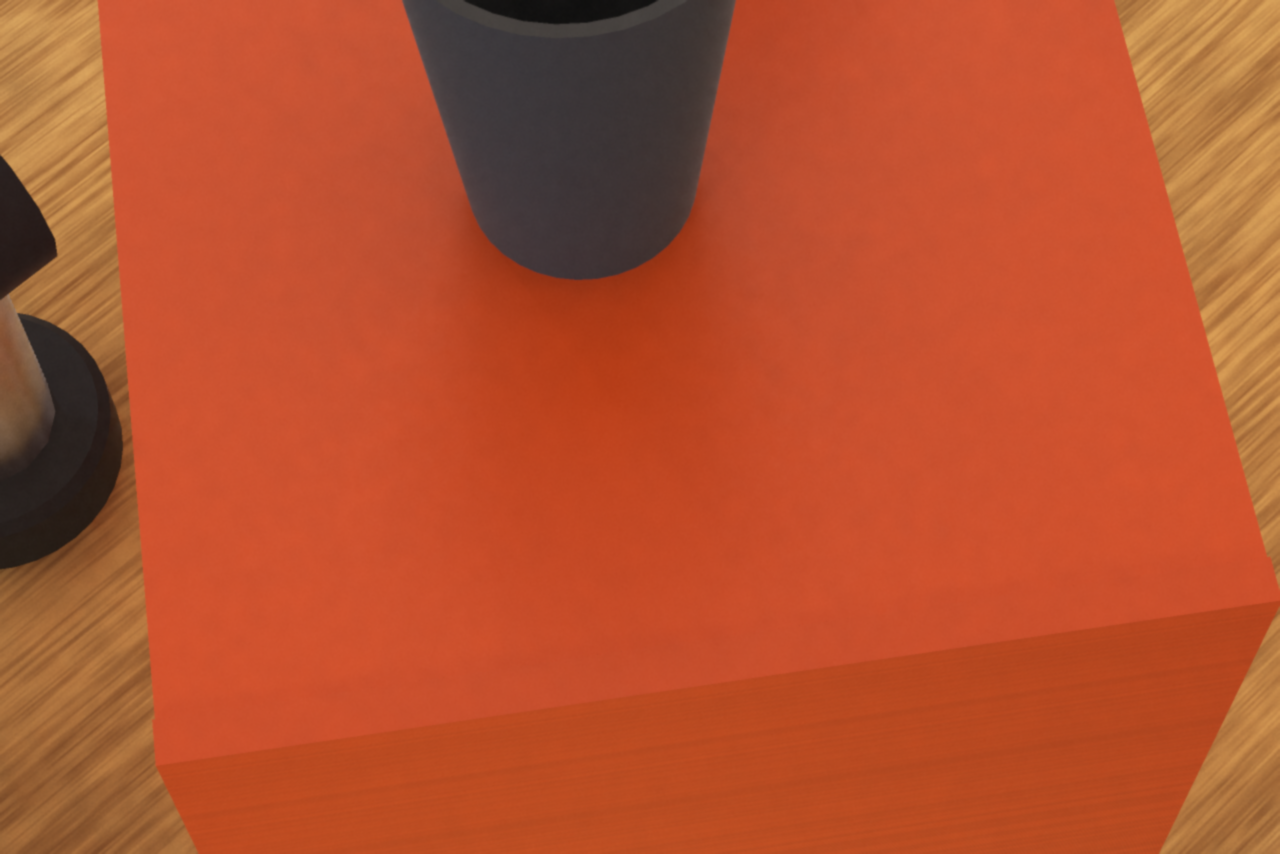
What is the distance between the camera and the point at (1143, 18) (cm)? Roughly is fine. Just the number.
119
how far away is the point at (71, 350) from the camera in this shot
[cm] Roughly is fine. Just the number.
108
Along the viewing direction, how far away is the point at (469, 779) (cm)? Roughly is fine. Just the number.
60
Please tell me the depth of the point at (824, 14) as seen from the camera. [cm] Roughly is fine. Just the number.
64
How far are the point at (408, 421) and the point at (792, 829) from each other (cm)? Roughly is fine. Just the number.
14
